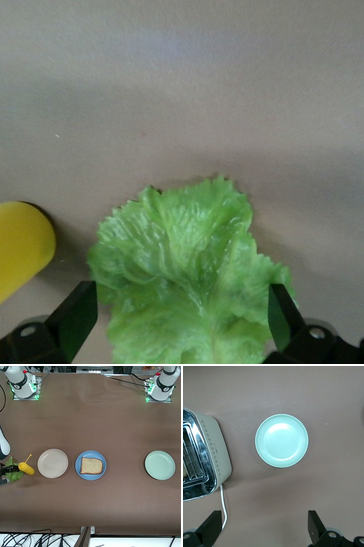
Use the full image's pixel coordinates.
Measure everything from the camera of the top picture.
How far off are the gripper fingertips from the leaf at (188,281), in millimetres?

7 millimetres

